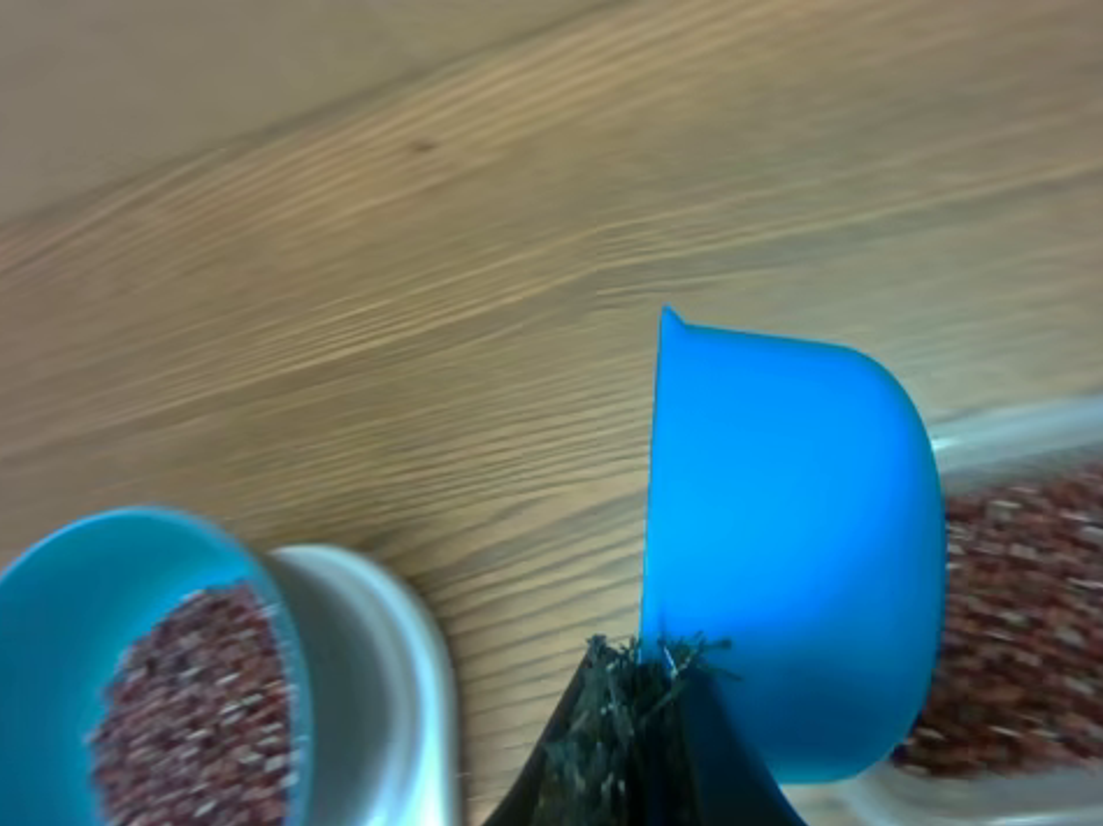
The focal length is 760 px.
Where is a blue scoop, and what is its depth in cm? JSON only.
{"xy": [797, 511], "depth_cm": 10.6}
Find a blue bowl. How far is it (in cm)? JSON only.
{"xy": [105, 576], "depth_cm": 28.8}
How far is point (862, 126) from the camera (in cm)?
33.6
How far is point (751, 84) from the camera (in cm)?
35.7
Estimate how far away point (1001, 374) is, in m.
0.292
